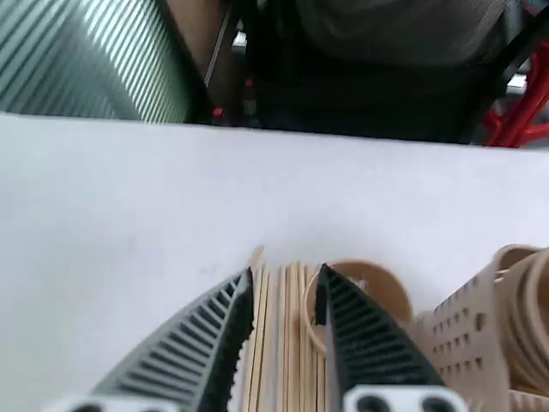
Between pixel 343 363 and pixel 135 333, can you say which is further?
pixel 135 333

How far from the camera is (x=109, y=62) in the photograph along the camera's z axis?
2.867 feet

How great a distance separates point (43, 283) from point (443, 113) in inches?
23.28

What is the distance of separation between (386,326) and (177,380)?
54 mm

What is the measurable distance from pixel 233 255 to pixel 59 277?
0.510 ft

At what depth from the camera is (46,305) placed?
339 millimetres

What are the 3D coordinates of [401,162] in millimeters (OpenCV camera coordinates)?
(137, -41, 400)

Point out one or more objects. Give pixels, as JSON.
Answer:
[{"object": "basket", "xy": [468, 331]}, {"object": "single cup", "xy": [360, 283]}]

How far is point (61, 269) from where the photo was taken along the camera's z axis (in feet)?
1.155

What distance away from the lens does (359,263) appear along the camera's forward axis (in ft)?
1.028

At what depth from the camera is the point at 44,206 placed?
0.376 meters

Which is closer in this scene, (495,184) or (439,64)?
(495,184)

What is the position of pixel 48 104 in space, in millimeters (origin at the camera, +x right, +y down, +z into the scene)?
(-421, -189, 753)

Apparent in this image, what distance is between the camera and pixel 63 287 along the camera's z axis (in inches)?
13.60

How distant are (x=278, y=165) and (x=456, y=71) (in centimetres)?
35.4

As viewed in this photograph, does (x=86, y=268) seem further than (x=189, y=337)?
Yes

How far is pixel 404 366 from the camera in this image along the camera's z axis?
0.090m

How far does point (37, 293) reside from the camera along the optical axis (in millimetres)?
343
